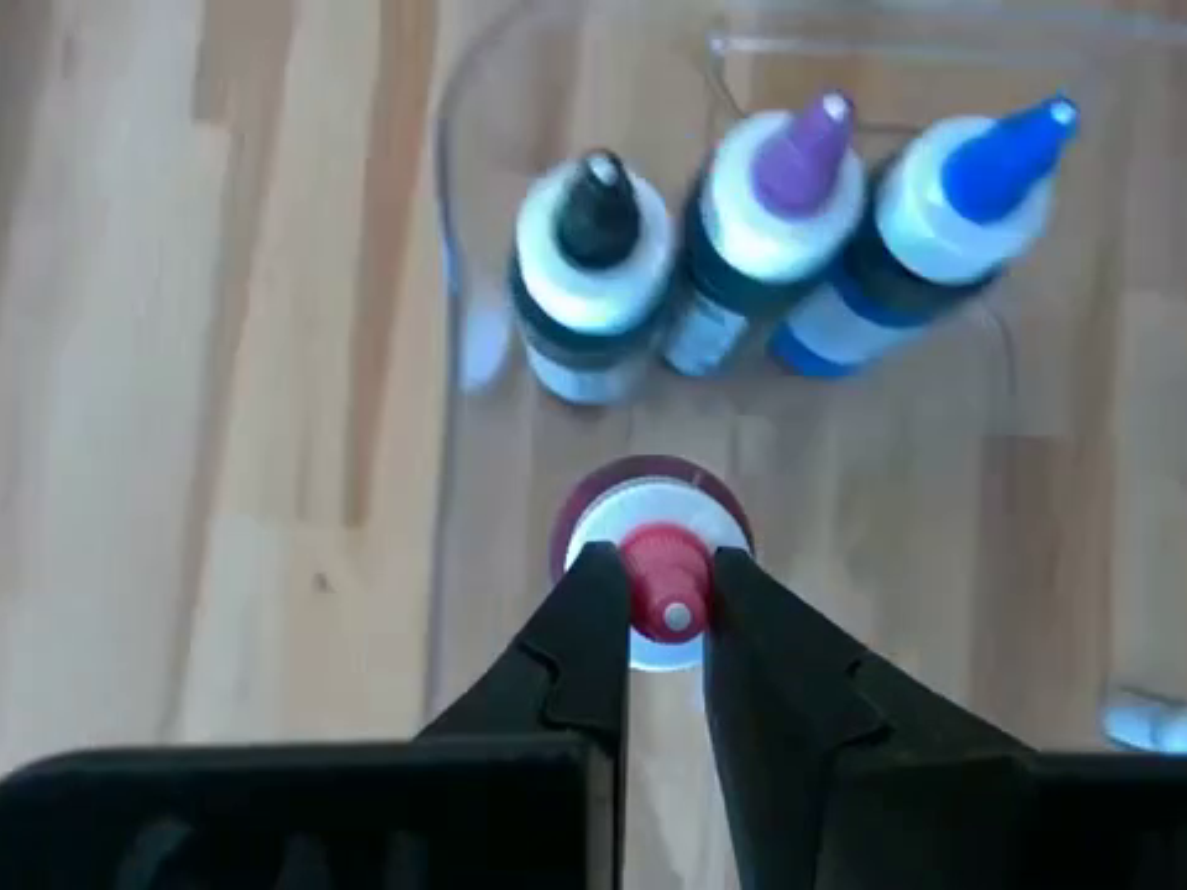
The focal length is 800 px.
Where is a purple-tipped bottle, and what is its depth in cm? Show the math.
Position in the image: (772, 211)
Edges: (695, 187), (822, 274)
Span in pixels = √((822 - 695)² + (274 - 187)²) = 154 px
True span ≈ 2.9 cm
Distance from the camera = focal length · true span / span in pixels = 800 · 2.9 / 154 = 15.1 cm
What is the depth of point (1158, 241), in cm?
25.0
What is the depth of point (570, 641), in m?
0.08
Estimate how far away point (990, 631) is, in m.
0.23
